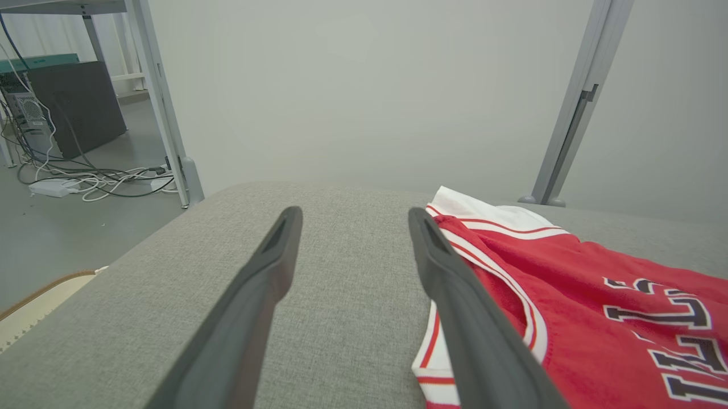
Work out how much farther the spot at pixel <255, 90> lies from the camera than the spot at pixel <448, 36> does. Use inches. Number only.
5.4

What distance is the spot at pixel <349, 325> from the camera at? Use inches. Number only.
8.2

How far is the spot at pixel <269, 388> from me, looking through this camera? Use inches. Number only.
6.7

Which object lies further away from the lens, the spot at pixel <629, 340> or the spot at pixel <594, 51>?
spot at pixel <594, 51>

